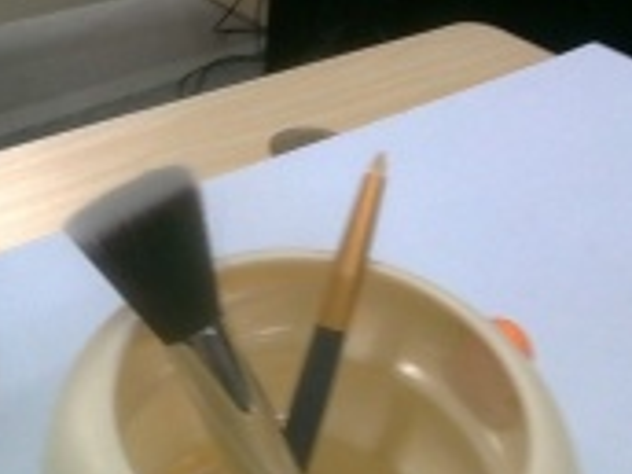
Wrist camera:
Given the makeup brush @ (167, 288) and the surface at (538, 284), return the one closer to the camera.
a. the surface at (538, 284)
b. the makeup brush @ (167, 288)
b
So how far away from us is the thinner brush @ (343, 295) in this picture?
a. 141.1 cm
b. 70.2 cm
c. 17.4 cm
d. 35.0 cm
c
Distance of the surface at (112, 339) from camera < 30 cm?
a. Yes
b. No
a
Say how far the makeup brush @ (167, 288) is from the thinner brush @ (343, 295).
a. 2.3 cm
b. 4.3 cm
b
